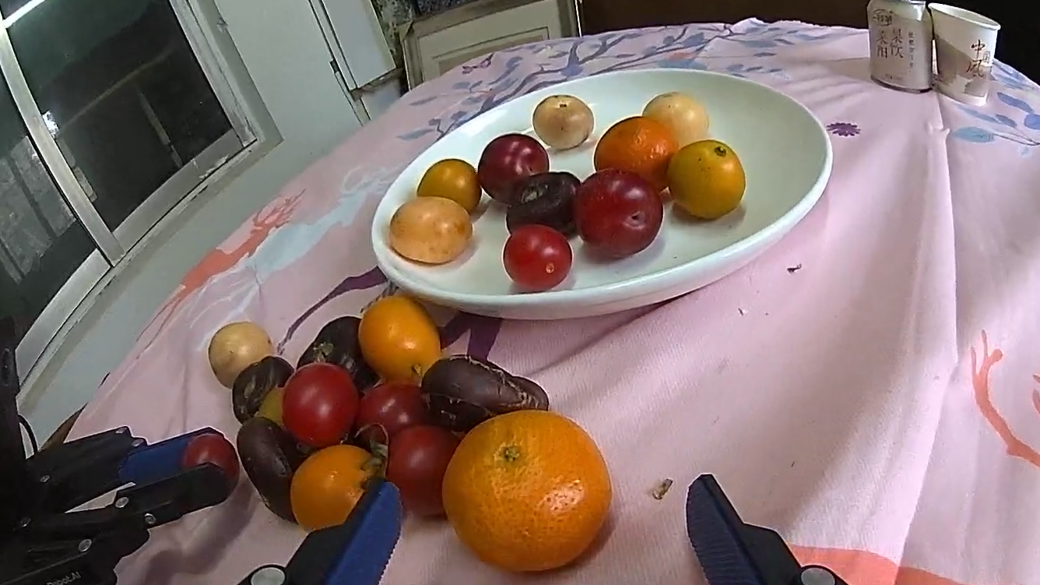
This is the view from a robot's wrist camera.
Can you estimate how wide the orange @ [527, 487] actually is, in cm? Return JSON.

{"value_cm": 4.5}

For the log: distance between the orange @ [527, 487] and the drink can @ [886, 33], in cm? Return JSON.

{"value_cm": 46.0}

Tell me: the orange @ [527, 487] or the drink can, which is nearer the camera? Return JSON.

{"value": "orange"}

